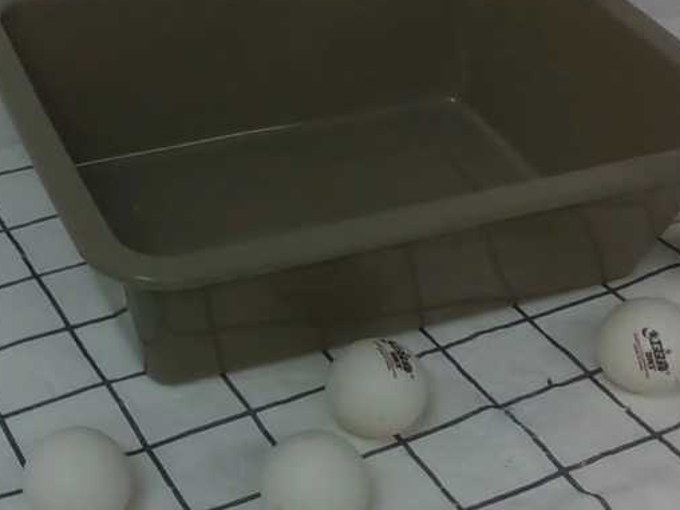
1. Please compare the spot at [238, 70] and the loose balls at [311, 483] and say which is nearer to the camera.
loose balls at [311, 483]
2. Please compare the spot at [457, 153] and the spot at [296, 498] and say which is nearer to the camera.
spot at [296, 498]
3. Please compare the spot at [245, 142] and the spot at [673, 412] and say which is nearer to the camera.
spot at [673, 412]
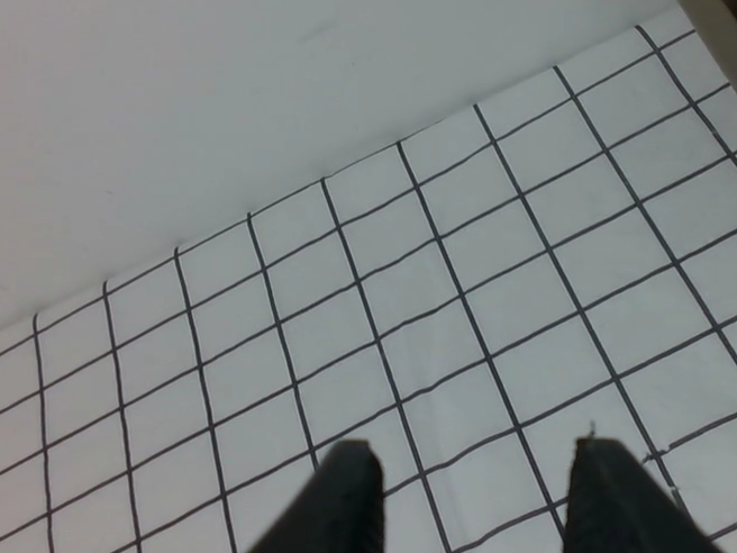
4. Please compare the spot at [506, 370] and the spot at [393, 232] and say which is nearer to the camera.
spot at [506, 370]
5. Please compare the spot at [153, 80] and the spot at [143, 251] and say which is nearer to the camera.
spot at [153, 80]
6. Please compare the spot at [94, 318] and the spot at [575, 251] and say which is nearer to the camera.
spot at [575, 251]
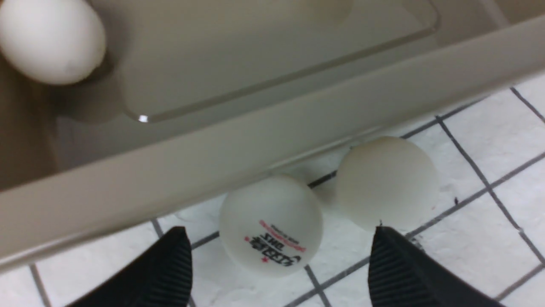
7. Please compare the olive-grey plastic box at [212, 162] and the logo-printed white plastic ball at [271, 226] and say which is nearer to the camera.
olive-grey plastic box
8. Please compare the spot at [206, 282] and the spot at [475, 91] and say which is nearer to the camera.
spot at [475, 91]
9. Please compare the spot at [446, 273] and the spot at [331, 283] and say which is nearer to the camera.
spot at [446, 273]
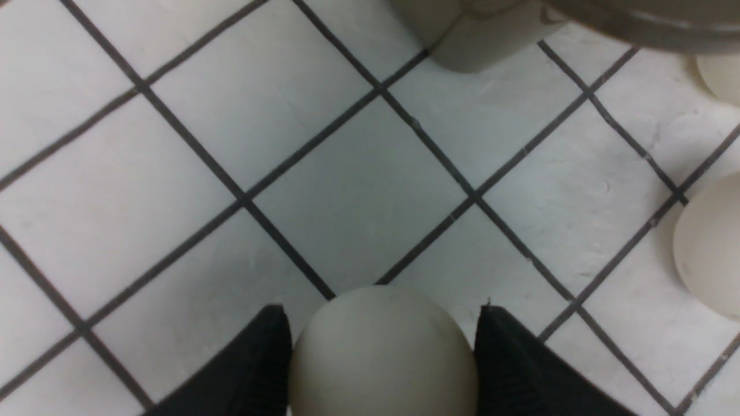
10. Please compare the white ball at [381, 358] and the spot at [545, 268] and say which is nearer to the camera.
white ball at [381, 358]
